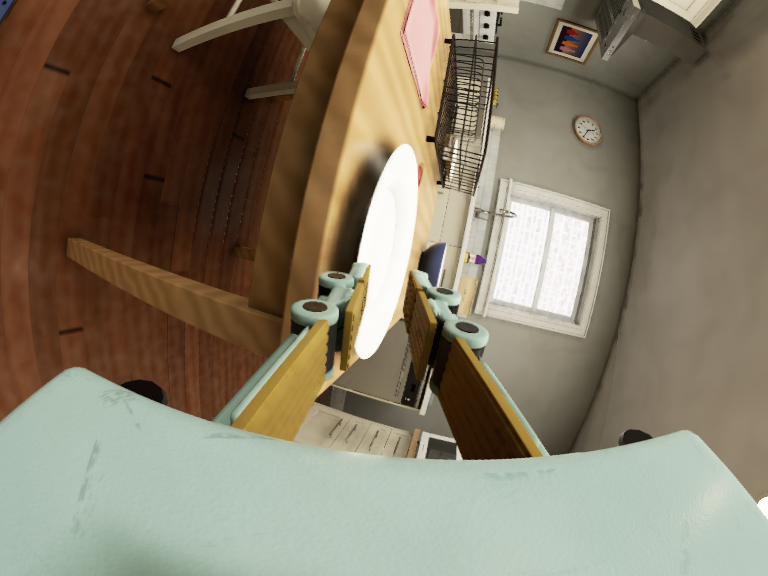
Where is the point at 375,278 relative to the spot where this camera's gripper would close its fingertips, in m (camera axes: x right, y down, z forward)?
(-0.013, -0.020, 0.193)

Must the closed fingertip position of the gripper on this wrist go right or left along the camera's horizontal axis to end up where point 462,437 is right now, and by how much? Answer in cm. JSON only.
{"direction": "right", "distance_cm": 2.6}

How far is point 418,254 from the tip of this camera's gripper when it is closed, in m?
0.65

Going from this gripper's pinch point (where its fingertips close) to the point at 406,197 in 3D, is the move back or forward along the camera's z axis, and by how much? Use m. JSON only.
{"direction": "forward", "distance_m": 0.209}

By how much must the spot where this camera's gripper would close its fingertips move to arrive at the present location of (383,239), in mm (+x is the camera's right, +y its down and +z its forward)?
(-3, -70, 188)

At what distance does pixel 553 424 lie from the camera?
2344 mm

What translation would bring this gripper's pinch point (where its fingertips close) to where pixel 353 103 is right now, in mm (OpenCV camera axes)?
(-28, -163, 20)

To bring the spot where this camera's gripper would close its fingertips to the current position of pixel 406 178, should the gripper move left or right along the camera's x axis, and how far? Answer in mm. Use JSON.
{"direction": "right", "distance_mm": 27}

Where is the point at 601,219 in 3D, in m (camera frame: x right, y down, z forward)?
(1.914, -0.603, 2.111)

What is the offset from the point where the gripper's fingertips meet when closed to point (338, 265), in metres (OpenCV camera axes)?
(-0.044, -0.028, 0.073)

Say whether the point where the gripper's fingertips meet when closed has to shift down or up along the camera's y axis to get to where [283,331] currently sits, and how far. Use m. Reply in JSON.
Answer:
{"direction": "down", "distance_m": 0.031}

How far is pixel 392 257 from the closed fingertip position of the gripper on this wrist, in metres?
0.26

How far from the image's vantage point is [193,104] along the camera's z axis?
2.277 feet

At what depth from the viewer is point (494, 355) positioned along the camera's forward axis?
96.23 inches

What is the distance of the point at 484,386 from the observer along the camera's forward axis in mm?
89

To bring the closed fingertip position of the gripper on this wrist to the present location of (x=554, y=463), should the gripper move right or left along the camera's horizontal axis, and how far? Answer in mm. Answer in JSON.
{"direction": "right", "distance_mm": 20}

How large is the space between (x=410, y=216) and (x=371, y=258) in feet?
0.45

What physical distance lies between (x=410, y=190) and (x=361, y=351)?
0.23 metres

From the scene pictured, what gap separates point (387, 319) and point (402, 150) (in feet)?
0.81

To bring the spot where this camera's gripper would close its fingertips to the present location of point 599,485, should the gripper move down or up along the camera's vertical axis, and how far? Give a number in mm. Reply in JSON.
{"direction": "down", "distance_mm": 18}
